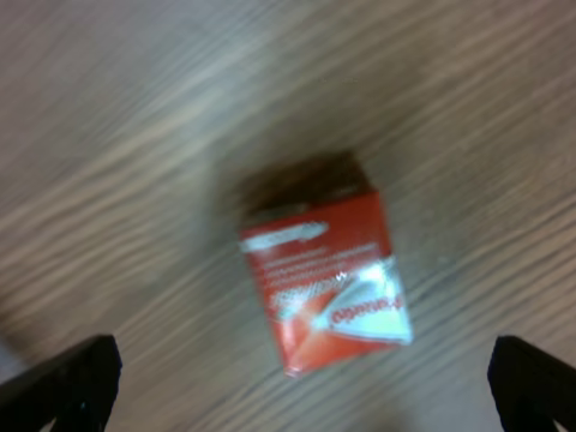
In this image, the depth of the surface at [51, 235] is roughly 21.5 centimeters.
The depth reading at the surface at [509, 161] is 21.0 centimeters.
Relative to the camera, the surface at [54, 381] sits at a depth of 7.4 centimeters.
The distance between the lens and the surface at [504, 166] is 21.1 centimeters.
